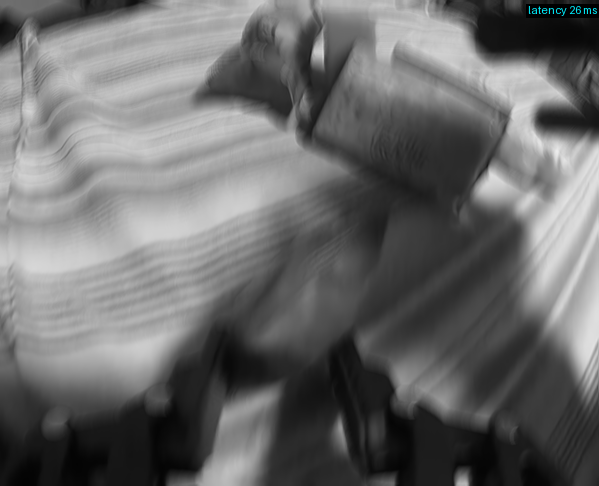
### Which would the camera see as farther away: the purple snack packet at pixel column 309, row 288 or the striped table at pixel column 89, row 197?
striped table

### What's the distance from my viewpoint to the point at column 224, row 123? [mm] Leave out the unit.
200

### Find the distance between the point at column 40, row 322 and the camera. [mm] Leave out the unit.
105

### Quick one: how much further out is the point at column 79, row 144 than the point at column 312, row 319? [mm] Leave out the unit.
49

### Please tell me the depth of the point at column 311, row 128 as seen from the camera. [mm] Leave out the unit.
215

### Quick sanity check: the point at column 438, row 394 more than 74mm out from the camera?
Yes

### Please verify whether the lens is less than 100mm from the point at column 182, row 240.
No

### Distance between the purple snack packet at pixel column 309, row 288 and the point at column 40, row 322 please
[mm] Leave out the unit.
103

